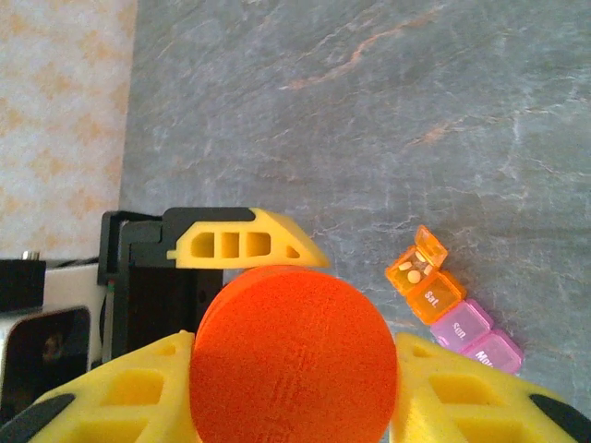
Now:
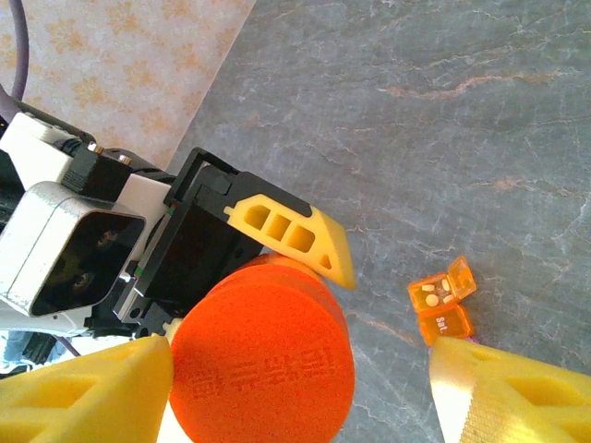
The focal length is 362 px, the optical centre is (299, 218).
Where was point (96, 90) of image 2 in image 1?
[7, 199]
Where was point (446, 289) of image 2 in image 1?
[422, 260]
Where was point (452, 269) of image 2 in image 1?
[419, 240]
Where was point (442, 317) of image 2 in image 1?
[430, 291]
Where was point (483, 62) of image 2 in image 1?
[365, 23]
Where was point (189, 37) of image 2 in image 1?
[83, 108]
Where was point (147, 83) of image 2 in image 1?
[59, 170]
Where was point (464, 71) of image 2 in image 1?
[352, 39]
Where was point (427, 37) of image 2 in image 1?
[304, 20]
